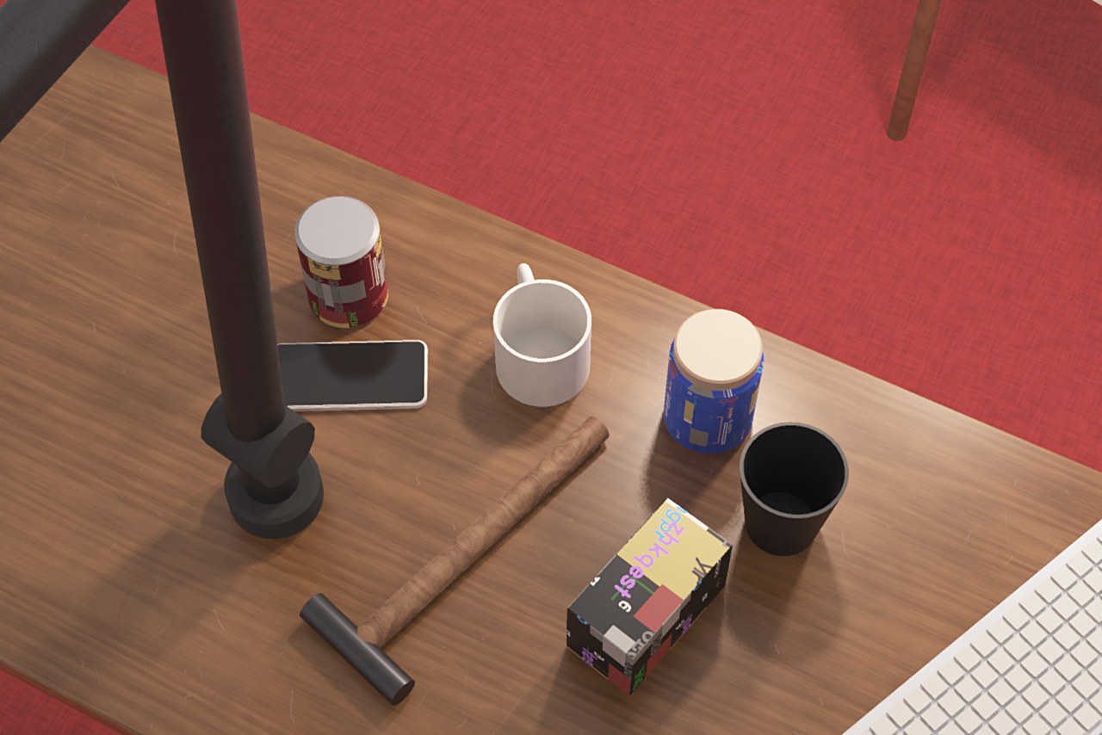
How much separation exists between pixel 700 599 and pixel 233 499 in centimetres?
40.0

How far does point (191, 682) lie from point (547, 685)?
11.43 inches

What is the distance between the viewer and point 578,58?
8.640 feet

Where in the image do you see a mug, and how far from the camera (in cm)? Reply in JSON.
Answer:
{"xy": [541, 334], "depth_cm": 164.0}

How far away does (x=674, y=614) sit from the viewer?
142.2 cm

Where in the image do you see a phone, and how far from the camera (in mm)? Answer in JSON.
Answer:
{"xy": [354, 375], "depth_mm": 1613}

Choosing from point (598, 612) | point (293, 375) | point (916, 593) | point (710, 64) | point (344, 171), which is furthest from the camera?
point (710, 64)

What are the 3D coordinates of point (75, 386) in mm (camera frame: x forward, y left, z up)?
(1617, 427, -17)

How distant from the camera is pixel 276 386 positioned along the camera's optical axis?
138.9cm

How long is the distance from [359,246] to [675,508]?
36.0 cm

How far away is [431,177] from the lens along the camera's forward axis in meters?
2.521

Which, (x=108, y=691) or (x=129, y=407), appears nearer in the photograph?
(x=108, y=691)

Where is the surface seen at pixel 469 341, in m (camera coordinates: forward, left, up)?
(1.641, 0.074, 0.024)

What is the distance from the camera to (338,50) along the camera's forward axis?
2.643 m

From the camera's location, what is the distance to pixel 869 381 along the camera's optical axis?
5.308ft

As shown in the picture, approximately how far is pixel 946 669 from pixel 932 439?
0.733ft

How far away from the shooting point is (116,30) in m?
2.664

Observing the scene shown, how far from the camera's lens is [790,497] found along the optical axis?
1552 mm
